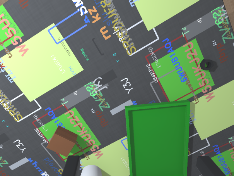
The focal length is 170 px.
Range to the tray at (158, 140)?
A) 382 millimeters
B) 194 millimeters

A

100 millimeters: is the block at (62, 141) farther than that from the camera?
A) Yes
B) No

A

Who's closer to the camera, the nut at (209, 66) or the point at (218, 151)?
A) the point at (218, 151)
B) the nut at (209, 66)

B

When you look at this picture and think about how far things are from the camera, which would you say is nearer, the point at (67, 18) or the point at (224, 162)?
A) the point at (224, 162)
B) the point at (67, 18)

B

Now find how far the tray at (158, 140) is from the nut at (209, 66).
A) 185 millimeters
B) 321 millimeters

A

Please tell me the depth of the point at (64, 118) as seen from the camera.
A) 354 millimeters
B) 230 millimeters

A

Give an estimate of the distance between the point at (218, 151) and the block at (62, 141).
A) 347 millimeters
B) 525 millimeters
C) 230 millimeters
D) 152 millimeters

A

